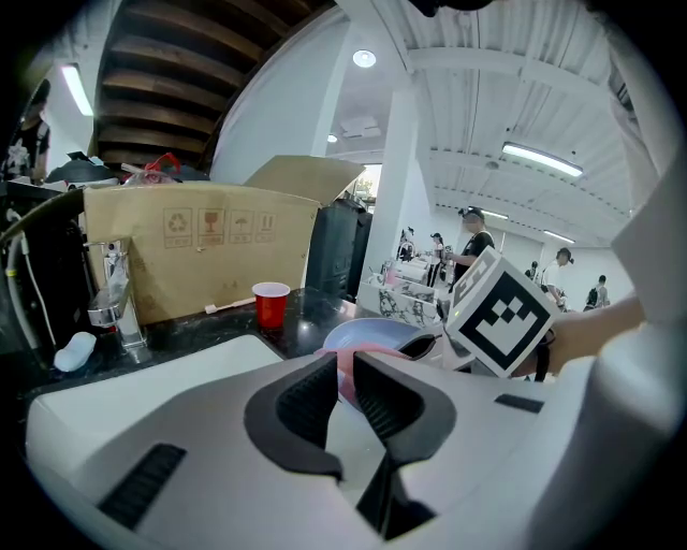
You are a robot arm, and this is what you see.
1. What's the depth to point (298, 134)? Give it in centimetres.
66.2
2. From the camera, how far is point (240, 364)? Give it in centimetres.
20.9
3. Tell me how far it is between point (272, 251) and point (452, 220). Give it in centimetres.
538.1
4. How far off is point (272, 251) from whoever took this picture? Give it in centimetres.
38.8
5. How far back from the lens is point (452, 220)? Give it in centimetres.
423.3
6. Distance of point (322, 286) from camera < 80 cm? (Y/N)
N
